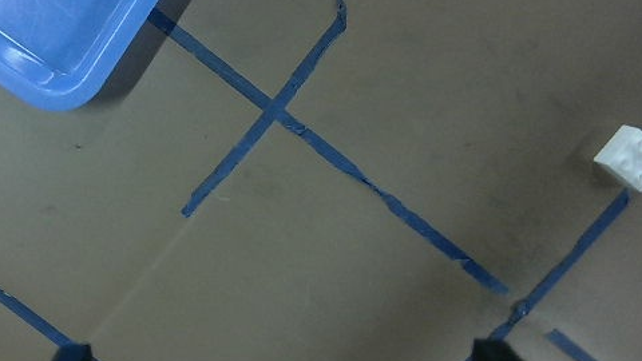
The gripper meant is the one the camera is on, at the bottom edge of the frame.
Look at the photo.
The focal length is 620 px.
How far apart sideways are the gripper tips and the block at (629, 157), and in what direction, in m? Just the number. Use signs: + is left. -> -0.254
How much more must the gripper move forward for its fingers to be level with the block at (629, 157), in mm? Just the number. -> 261
